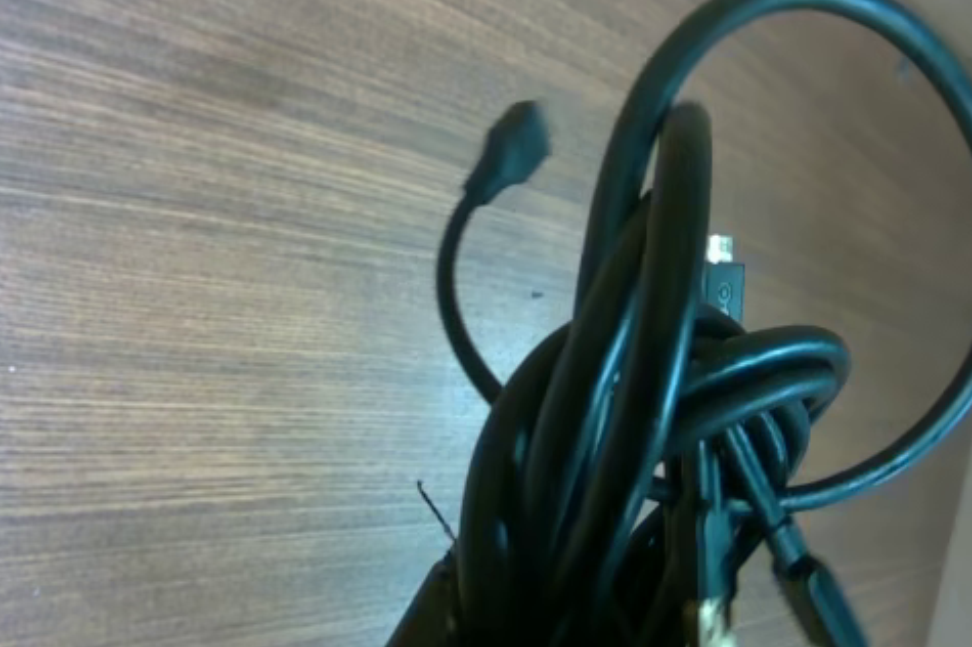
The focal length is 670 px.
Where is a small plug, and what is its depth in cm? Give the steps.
Position in the image: (512, 154)
Endpoints: (487, 133), (529, 175)
Size in pixels = √((529 - 487)² + (175 - 133)²) = 59 px
Real size ≈ 2.8 cm
Depth = focal length × real size / size in pixels = 670 × 2.8 / 59 = 31.8 cm
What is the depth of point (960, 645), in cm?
77.2
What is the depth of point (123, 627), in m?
0.25
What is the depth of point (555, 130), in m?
0.33
